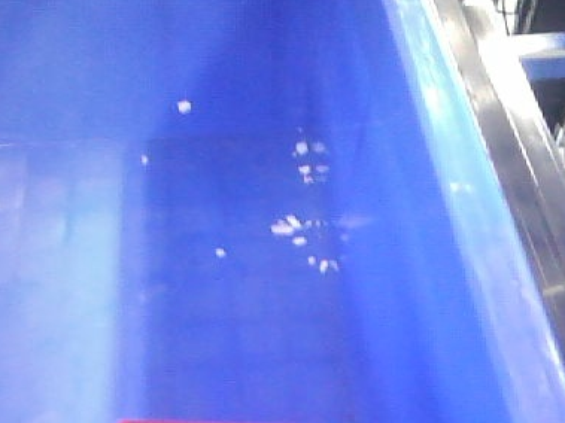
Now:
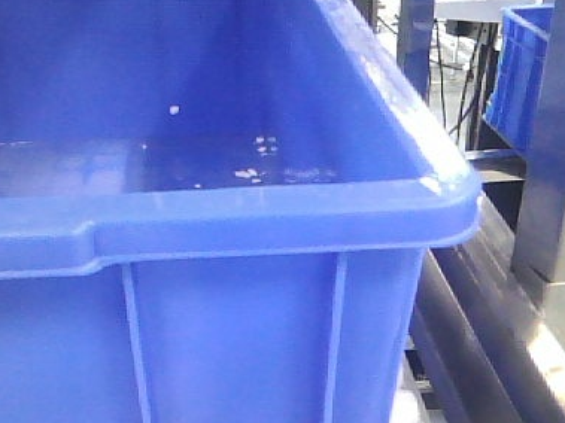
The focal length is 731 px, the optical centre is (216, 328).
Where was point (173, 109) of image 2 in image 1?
[183, 106]
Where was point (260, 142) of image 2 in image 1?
[302, 153]
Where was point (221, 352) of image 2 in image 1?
out of view
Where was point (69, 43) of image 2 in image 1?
[33, 26]
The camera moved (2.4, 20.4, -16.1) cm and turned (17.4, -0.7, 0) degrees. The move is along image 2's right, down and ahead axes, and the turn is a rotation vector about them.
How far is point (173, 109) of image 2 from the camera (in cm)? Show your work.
In image 1: (183, 106)
Lens distortion: small
Corrected for the turn = (183, 106) rotated by (-17.4, 0.7, 0) degrees = (193, 335)
Shift in y = 335 - 109 = 226 px
Pixels from centre = 335 - 328 = 7 px
Depth = (focal length * move down - pixels from centre * move ahead) / shift = (731 * 20.4 - 7 * (-16.1)) / 226 = (14912.4 - (-112.7)) / 226 = 15025.1 / 226 = 66.5 cm
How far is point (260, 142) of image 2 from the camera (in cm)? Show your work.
In image 1: (302, 153)
Lens distortion: small
Corrected for the turn = (302, 153) rotated by (-17.4, 0.7, 0) degrees = (309, 378)
Shift in y = 378 - 142 = 236 px
Pixels from centre = 378 - 328 = 50 px
Depth = (focal length * move down - pixels from centre * move ahead) / shift = (731 * 20.4 - 50 * (-16.1)) / 236 = (14912.4 - (-805)) / 236 = 15717.4 / 236 = 66.6 cm
